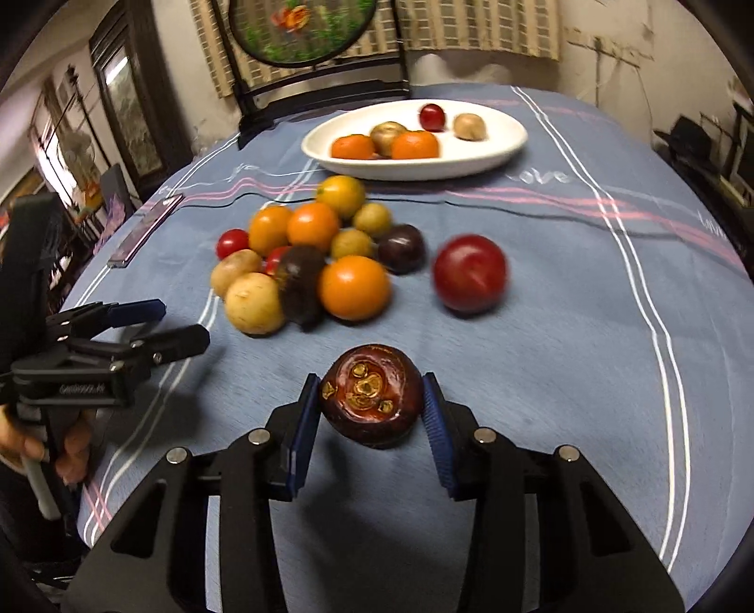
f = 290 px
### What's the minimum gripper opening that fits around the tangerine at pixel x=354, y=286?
0.037 m

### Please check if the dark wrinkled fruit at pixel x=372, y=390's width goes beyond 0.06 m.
No

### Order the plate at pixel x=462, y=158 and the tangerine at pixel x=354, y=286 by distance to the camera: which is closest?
The tangerine

